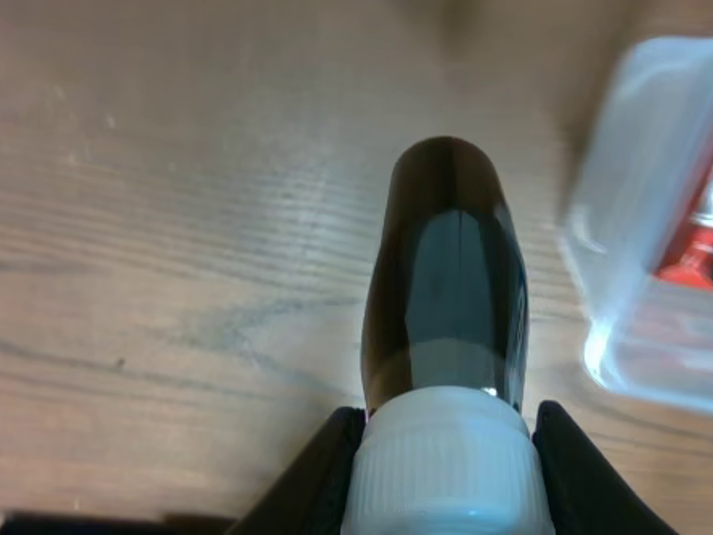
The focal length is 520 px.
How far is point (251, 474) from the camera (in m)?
0.343
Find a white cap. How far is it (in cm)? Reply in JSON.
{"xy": [445, 477], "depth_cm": 7.1}
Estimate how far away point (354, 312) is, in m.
0.291
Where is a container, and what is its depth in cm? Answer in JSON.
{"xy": [697, 352], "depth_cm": 30.9}
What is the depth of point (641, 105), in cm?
24.6
